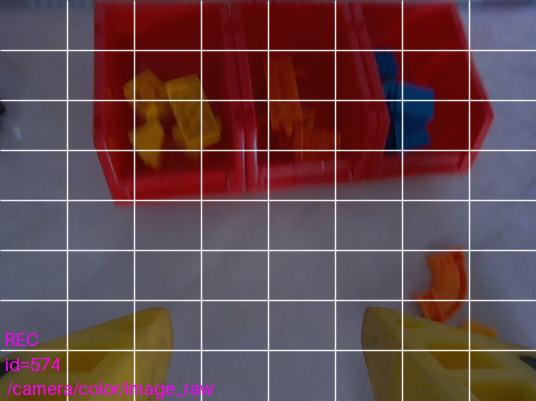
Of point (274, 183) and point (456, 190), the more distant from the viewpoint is point (456, 190).
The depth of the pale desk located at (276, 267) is 12.9 in.
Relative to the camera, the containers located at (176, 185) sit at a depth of 11.6 in.
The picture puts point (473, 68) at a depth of 12.9 in.
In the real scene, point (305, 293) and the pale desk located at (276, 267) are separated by 1.5 in, point to point.
